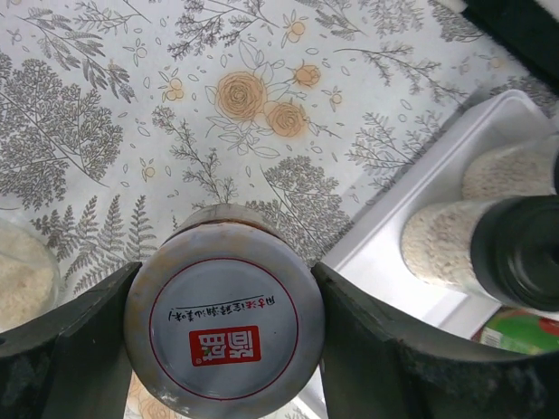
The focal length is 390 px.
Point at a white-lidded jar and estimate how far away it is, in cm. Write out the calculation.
Position in the image: (225, 317)
Opposite edges: (153, 395), (294, 253)
Size in the image = √((294 - 153)² + (395 - 253)²) = 200 px
Real size ≈ 6.1 cm
Depth = focal length · real size / size in the image = 390 · 6.1 / 200 = 11.9 cm
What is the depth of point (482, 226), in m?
0.216
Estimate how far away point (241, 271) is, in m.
0.112
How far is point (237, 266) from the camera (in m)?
0.112
